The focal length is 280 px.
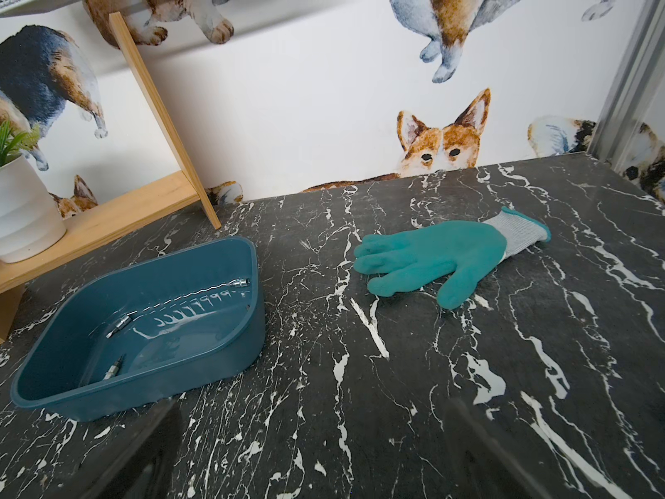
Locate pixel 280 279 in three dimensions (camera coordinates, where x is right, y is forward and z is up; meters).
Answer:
(-0.074, 0.383, -0.039)

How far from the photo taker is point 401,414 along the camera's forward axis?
0.24 metres

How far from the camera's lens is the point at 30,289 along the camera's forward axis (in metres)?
0.47

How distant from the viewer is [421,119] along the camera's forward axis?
49.8 centimetres

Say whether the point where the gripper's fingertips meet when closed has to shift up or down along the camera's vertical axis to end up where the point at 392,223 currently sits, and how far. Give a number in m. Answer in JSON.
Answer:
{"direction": "up", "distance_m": 0.089}

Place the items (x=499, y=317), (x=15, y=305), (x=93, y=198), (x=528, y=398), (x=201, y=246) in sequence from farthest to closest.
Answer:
(x=93, y=198) > (x=15, y=305) > (x=201, y=246) > (x=499, y=317) > (x=528, y=398)

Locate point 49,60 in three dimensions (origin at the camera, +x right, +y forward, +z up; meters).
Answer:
(-0.511, 0.469, 0.318)

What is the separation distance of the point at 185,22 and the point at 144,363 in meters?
0.48

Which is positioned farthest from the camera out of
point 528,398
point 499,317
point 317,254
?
point 317,254

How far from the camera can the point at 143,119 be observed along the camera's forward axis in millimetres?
522

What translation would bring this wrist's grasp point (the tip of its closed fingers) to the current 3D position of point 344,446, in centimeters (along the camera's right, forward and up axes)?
(1.5, 13.1, -9.8)

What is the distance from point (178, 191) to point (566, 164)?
0.65 m

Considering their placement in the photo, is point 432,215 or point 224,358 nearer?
point 224,358

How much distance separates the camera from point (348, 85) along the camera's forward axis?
0.47 m

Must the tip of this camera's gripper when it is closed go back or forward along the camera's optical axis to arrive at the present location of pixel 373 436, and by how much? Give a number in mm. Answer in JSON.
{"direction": "forward", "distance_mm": 134}

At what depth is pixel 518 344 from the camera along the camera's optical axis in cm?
26.6

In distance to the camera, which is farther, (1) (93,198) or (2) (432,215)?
(1) (93,198)

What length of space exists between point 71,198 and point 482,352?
0.89 meters

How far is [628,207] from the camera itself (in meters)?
0.37

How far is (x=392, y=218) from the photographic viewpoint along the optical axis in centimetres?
43.9

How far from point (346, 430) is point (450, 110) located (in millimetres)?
478

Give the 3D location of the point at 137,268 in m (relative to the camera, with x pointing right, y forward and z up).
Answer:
(-0.264, 0.359, -0.024)

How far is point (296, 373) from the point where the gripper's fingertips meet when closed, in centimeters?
19.8

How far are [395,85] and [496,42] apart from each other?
14.7cm

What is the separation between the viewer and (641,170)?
1.499 feet

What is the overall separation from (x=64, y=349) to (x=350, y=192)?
0.46 meters

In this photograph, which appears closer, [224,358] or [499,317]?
[224,358]
